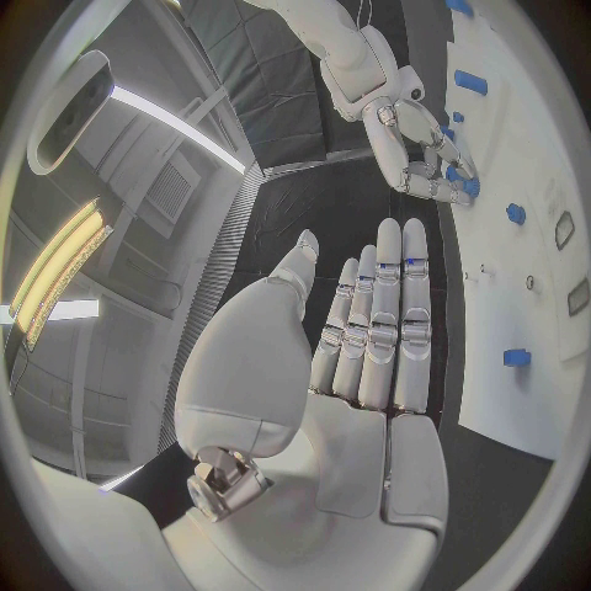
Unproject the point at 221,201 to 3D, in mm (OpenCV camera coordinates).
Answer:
(-982, -1001, 1858)

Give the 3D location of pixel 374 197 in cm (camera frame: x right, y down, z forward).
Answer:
(45.1, -47.5, 84.4)

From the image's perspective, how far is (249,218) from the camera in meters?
1.337

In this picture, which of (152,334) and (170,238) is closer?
(152,334)

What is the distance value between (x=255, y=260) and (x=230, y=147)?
6.770 feet

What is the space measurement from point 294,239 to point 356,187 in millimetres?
478

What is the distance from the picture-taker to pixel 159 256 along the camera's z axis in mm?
1653

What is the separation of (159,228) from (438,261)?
2.673 m

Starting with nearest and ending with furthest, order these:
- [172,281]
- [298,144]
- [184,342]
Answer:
[298,144]
[184,342]
[172,281]

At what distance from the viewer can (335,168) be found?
41.48 inches

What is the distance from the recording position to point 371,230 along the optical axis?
80.3cm

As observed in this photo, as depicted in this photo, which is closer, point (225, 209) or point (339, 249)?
point (339, 249)

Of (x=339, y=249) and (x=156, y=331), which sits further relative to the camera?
(x=156, y=331)

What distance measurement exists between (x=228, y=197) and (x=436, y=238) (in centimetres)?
207.0

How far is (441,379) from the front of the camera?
19.55 inches

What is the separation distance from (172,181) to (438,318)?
2788mm

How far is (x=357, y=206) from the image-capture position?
2.889 feet

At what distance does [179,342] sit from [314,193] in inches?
64.61

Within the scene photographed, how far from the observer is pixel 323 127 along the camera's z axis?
940mm

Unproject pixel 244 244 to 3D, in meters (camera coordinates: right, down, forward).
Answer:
(-0.430, -0.352, 1.269)

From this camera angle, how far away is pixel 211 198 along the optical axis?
1.945m

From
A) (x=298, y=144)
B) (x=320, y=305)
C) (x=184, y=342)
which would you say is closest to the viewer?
(x=320, y=305)

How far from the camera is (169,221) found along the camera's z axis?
5.547ft
